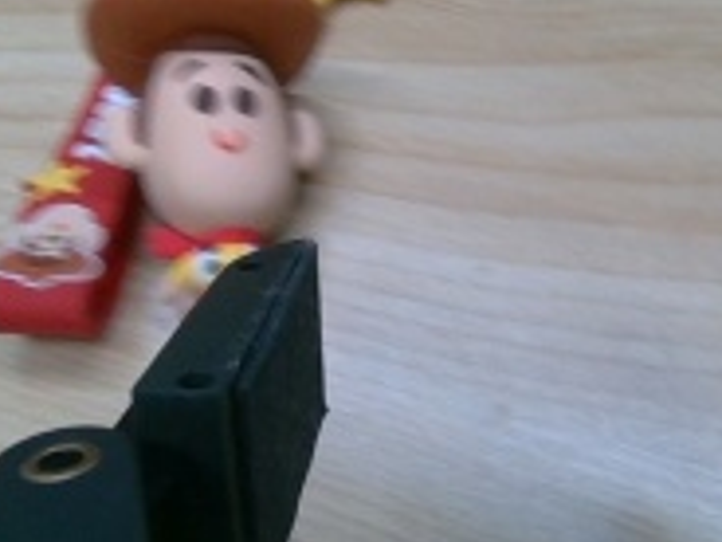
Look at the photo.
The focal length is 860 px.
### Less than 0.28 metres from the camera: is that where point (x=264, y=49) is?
Yep

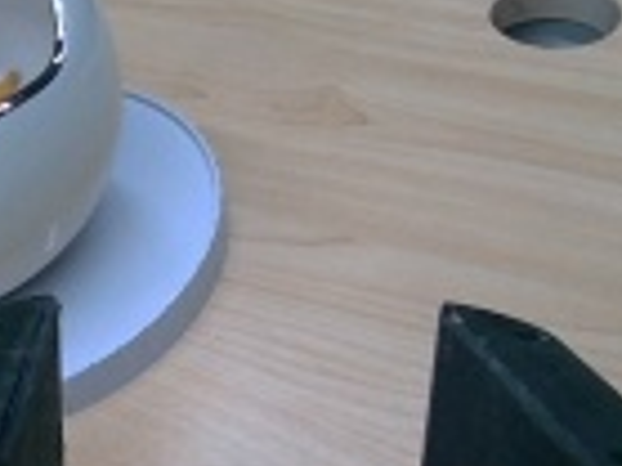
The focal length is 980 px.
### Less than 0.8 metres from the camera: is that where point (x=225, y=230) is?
Yep

